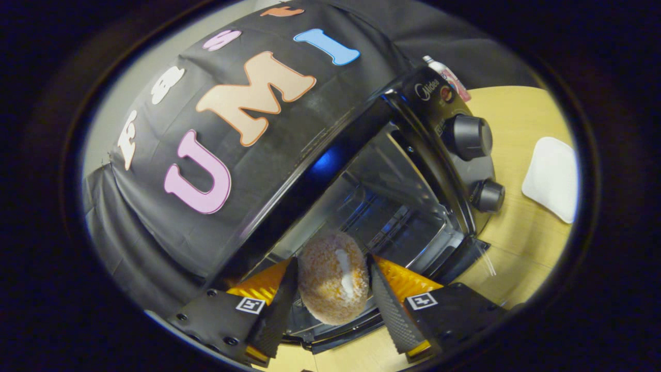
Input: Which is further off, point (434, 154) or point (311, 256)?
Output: Point (311, 256)
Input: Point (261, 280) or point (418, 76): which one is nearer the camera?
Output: Point (418, 76)
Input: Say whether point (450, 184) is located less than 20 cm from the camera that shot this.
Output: Yes
